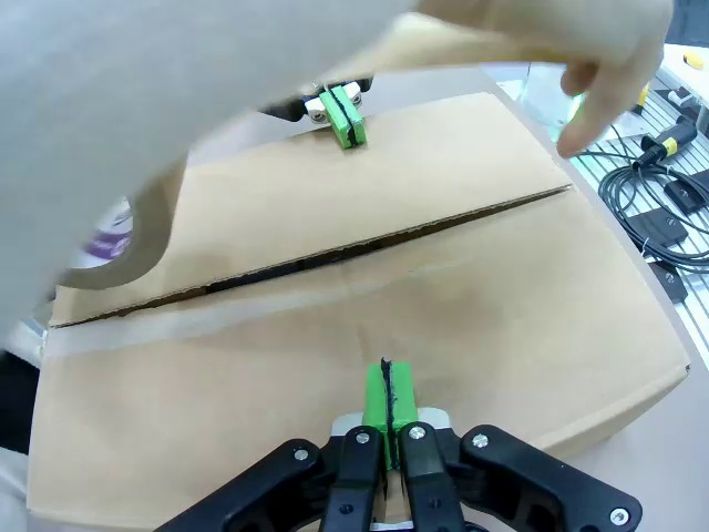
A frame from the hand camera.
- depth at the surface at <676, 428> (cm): 19.9
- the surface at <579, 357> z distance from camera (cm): 15.1
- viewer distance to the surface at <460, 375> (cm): 15.9
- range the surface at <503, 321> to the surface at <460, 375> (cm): 3.2
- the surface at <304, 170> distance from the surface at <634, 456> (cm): 29.4
